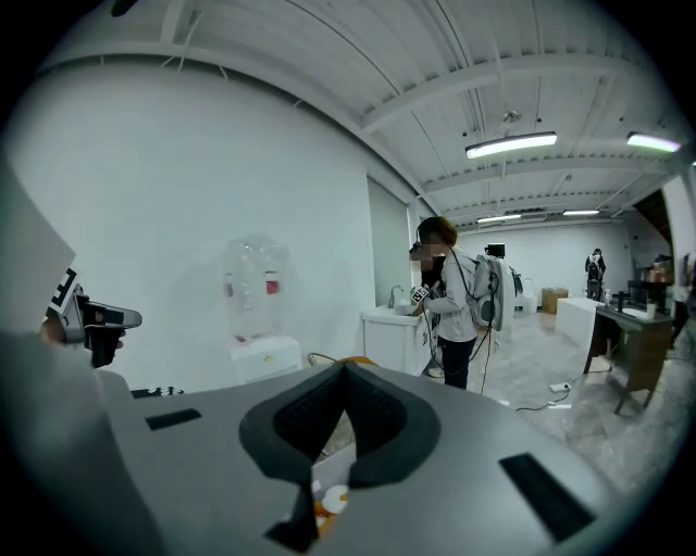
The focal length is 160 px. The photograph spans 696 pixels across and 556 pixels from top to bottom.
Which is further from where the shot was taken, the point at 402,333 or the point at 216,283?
the point at 402,333

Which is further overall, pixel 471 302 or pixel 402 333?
pixel 402 333

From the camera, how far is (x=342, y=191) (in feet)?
4.501

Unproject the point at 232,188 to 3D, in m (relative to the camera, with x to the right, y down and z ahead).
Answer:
(-0.641, -0.531, 0.741)

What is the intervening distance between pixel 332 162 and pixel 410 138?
123.1 centimetres

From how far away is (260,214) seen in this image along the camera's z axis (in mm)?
869

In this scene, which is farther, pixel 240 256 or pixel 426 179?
pixel 426 179

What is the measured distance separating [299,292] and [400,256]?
75.03 inches

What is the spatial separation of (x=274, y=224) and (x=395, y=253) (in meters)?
1.842

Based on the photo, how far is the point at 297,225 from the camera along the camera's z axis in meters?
1.052

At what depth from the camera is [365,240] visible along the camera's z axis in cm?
159.1

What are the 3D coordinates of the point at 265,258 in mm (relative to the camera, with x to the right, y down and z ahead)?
(-353, -104, 676)

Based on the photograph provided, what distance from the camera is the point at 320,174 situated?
1.197 meters

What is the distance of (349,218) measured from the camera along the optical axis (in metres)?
1.428

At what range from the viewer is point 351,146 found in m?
1.506

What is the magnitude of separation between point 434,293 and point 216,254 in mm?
1290

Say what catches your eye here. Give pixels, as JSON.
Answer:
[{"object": "pillows", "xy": [325, 501]}]

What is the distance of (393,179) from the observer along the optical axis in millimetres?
2177
